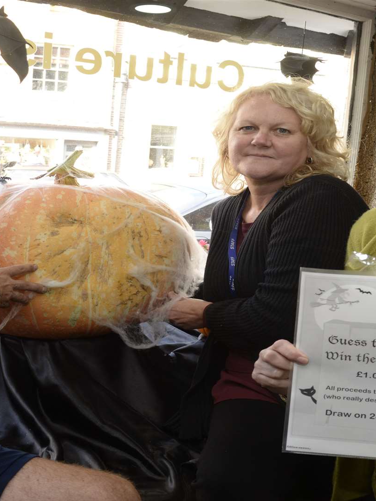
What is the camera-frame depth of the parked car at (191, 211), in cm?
254.5
